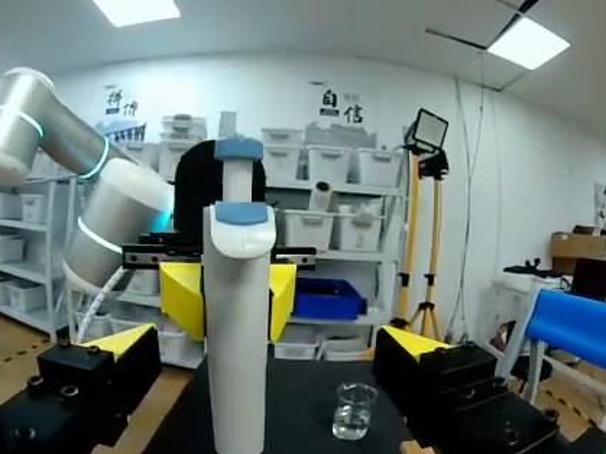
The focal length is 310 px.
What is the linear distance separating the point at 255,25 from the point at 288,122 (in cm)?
85.8

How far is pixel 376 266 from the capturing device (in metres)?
2.400

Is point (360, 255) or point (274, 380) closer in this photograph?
point (274, 380)

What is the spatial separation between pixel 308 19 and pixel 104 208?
224.6 centimetres

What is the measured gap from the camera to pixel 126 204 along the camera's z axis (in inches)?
12.22

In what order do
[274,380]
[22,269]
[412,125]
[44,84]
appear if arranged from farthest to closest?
1. [22,269]
2. [412,125]
3. [274,380]
4. [44,84]

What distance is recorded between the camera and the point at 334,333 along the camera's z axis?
2207mm

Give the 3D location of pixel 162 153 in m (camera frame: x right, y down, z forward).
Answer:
(-0.942, -0.499, 1.874)

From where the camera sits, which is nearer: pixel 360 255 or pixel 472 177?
pixel 360 255

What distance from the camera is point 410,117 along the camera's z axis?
8.056ft

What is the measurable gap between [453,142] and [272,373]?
2.579 metres

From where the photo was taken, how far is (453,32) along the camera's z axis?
1807mm

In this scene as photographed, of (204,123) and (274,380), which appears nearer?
(274,380)

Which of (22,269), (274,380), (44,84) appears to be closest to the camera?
(44,84)

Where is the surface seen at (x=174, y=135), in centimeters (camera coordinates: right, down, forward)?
(-86.5, -62.9, 188.1)

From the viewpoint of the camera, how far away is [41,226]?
1702 mm

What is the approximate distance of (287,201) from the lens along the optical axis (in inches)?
89.08

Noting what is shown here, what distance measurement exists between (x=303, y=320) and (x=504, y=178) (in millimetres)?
2340

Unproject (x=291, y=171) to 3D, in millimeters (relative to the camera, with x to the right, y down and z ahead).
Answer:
(-73, -363, 1969)

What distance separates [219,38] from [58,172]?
178.1 centimetres

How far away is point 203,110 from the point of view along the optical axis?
7.737 ft

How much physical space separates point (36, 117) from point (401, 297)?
6.183 feet

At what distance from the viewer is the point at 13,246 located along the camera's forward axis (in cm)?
194.0
